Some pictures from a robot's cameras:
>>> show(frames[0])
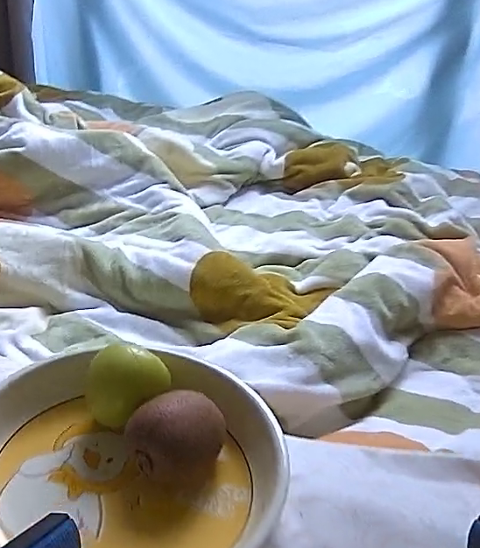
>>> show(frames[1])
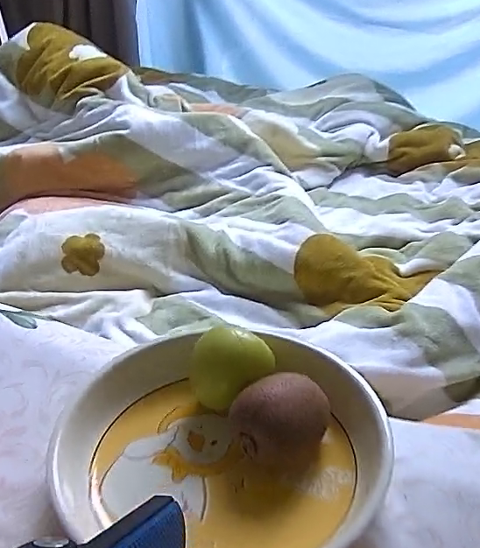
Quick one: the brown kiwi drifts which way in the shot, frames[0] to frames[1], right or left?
Right.

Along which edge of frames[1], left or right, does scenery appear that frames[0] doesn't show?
Left.

